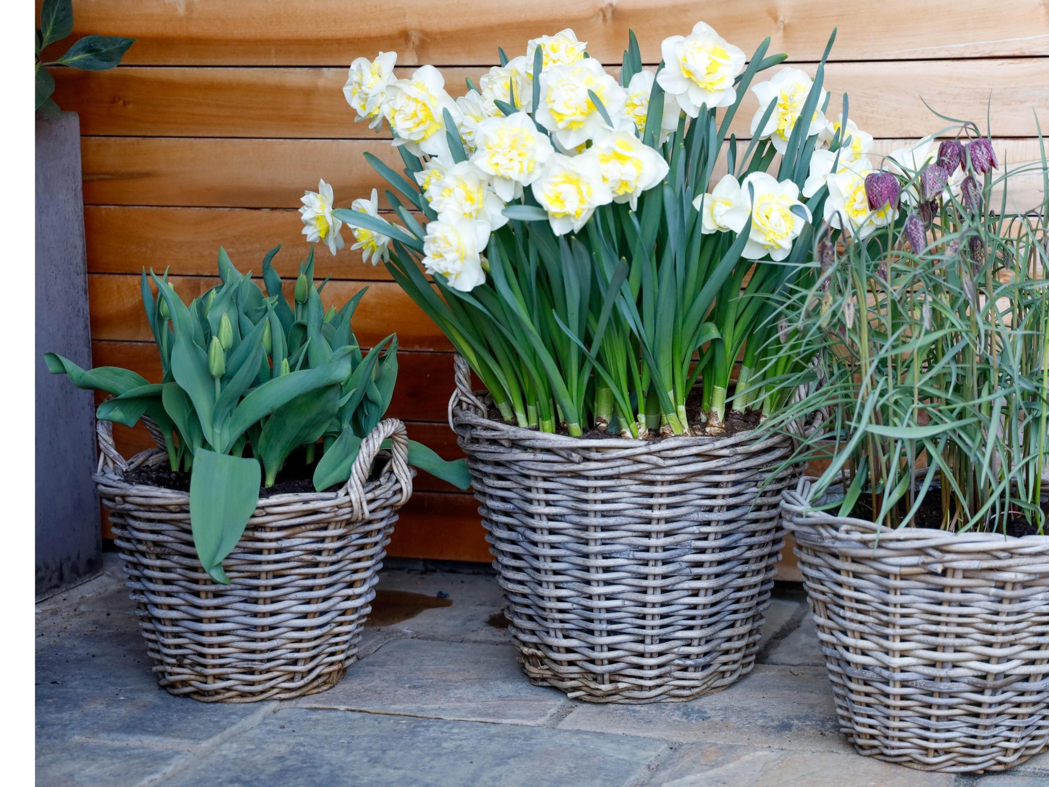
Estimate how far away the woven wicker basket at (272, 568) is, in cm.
303.8
